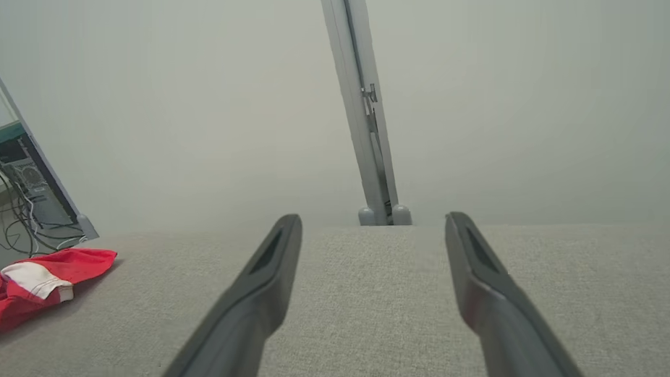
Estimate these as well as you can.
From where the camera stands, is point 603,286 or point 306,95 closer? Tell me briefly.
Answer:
Should be point 603,286.
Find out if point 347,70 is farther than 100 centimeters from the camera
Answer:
No.
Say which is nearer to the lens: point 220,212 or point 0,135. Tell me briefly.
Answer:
Point 220,212.
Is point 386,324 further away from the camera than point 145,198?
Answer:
No.
